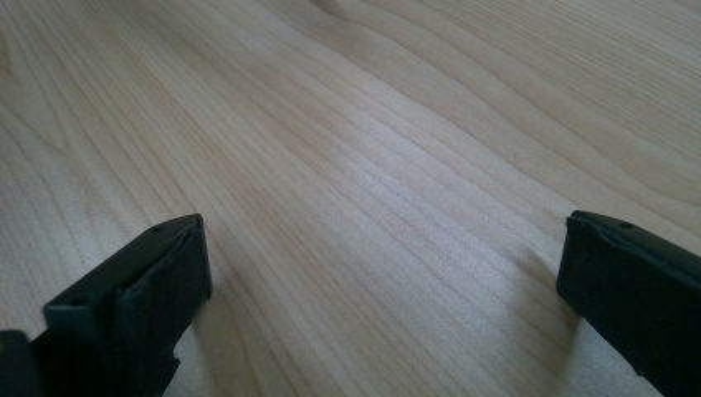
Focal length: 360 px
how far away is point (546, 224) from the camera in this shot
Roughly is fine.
10 centimeters
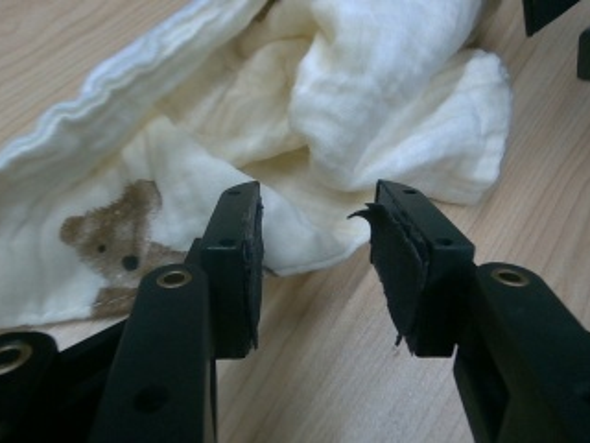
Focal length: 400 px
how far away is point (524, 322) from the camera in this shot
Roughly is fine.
6 centimeters
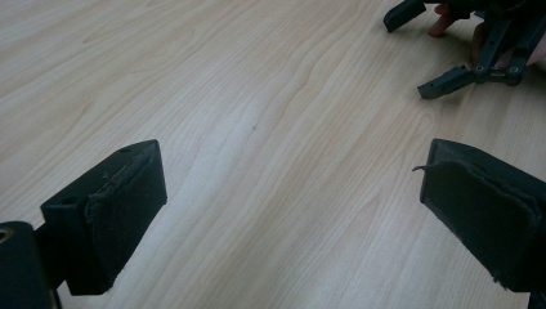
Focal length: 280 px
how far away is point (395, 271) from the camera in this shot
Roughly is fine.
19 centimeters
